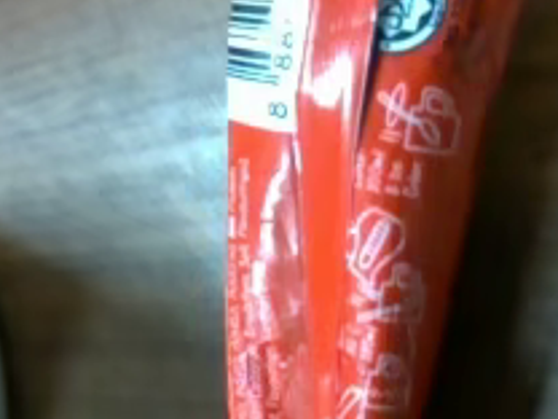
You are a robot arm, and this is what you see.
I need to know: is the point at (54,84) over 0.06 m from the camera? Return a boolean.
=> true
Give me the depth of the point at (382,57). Use m. A rough figure will do. Tell me briefly.
=> Looks like 0.08 m.
How far from the camera would you say the point at (363,283) is in m? A rough figure will do. Tell me briefly.
=> Close to 0.08 m.
How far is the point at (288,138) from me, looking through this camera in m? A rough figure will do. Tell me briefly.
=> 0.09 m, roughly.
What's the z-distance of the point at (65,259) from the camera in m? A rough figure will do. Tell me briefly.
=> Around 0.13 m.
What's the straight distance from the point at (363,283) over to the point at (382,57) in m? A rough figure will do. Answer in a sentence.
=> My estimate is 0.02 m.
What's the depth of the point at (516,291) in this frame in m? A rough figure will do. Tell me briefly.
=> Roughly 0.09 m from the viewpoint.
